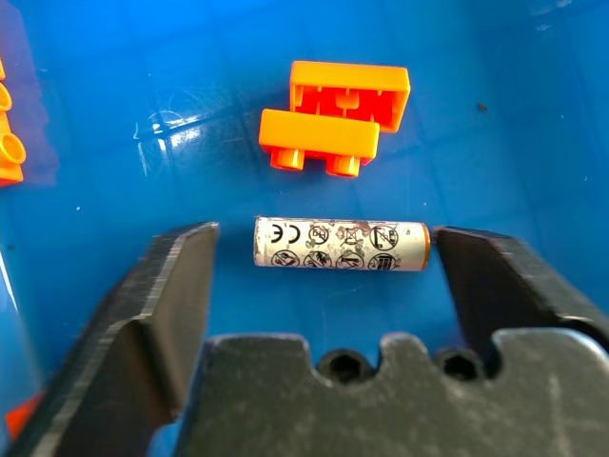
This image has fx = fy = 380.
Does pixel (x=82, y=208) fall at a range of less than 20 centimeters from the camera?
Yes.

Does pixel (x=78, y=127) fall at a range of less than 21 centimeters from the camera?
Yes.

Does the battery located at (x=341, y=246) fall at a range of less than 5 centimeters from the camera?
No.

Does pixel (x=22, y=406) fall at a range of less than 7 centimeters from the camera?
No.

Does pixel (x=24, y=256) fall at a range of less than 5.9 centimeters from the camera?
No.

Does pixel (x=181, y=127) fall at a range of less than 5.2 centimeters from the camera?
No.

